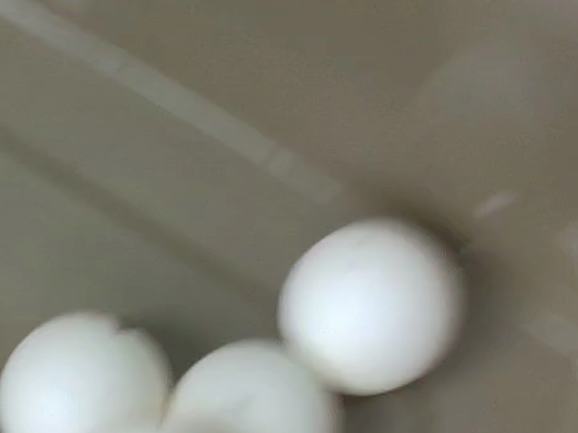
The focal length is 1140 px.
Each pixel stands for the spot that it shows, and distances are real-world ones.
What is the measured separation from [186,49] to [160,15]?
0.011 m

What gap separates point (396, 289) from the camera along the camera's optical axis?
0.283 meters

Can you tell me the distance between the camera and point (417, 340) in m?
0.282

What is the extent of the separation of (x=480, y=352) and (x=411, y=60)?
0.327 feet

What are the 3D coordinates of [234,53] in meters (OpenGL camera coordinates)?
(-0.013, 0.039, -0.281)

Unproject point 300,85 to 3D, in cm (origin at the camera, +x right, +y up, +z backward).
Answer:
(0.2, 3.1, -27.9)

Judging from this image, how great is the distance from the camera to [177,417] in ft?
0.877

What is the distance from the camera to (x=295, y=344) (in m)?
0.281

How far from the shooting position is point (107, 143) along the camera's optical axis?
31.2 cm

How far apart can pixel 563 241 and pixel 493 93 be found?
48mm

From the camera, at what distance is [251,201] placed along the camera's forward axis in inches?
12.44

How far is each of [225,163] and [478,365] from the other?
88mm

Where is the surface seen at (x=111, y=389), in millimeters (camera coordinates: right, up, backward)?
(-41, -41, -263)

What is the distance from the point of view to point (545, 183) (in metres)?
0.266

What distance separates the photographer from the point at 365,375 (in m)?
0.278

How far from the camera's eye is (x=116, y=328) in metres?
0.276

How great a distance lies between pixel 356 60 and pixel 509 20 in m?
0.038

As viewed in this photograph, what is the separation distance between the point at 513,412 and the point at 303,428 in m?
0.071

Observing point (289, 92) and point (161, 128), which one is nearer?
point (289, 92)

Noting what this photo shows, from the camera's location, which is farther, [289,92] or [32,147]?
[32,147]

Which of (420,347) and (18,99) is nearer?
(420,347)
